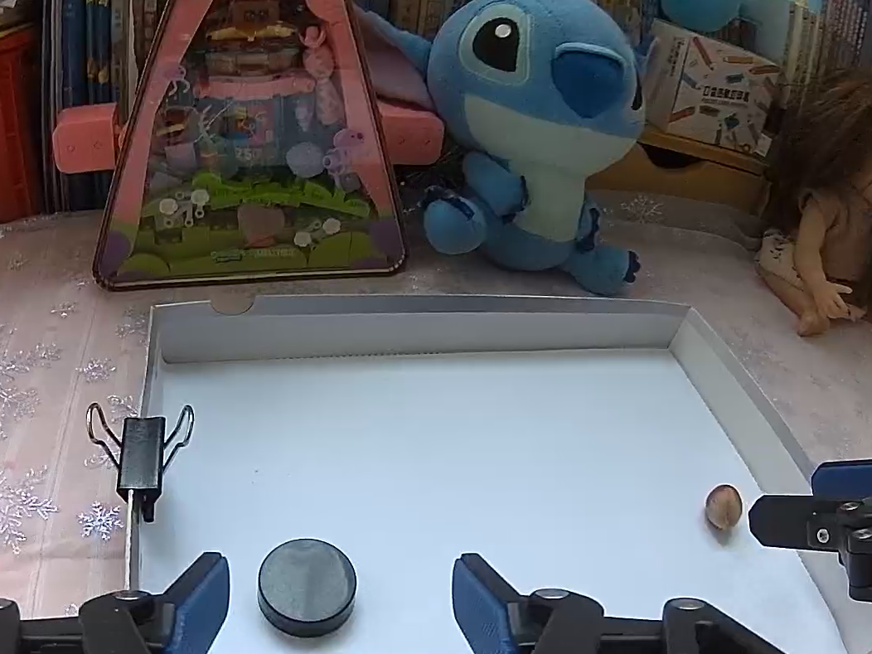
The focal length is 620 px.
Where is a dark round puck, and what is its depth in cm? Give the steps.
Location: (306, 587)
Endpoints: (257, 588), (356, 588)
Size in the image = 356 - 257 = 99 px
Physical size ≈ 3.3 cm
Depth = focal length × physical size / size in the image = 620 × 3.3 / 99 = 20.7 cm
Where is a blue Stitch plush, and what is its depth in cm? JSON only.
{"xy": [539, 126], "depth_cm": 30.7}
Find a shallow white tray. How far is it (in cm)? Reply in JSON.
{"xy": [416, 325], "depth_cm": 29.9}
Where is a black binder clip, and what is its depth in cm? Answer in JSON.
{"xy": [141, 452], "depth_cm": 20.3}
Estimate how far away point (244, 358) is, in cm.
29.0
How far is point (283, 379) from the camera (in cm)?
28.6
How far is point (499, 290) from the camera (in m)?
0.367
